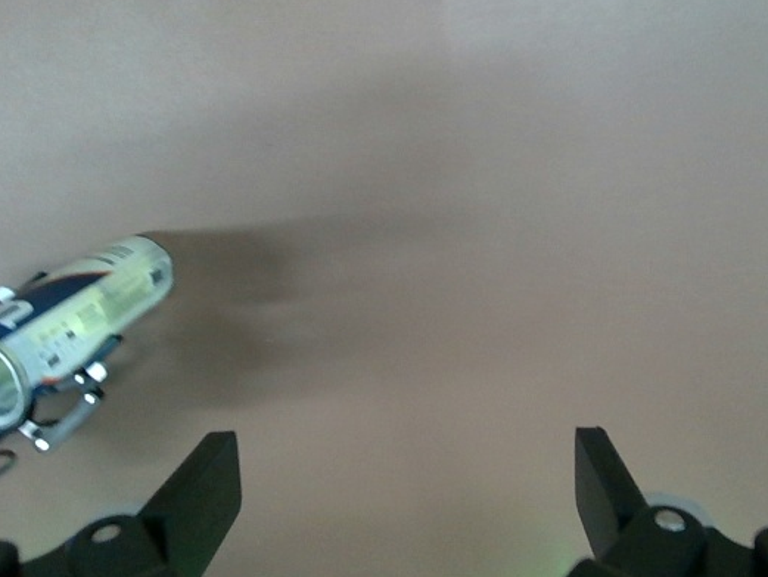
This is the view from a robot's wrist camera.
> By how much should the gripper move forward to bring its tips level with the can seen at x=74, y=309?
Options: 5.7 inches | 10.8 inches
10.8 inches
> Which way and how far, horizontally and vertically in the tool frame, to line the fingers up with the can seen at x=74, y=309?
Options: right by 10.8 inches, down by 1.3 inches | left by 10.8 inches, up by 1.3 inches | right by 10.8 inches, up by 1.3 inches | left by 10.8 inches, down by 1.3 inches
left by 10.8 inches, down by 1.3 inches
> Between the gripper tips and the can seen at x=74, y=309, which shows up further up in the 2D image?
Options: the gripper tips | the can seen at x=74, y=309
the can seen at x=74, y=309
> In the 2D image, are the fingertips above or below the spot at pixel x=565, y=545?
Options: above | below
above
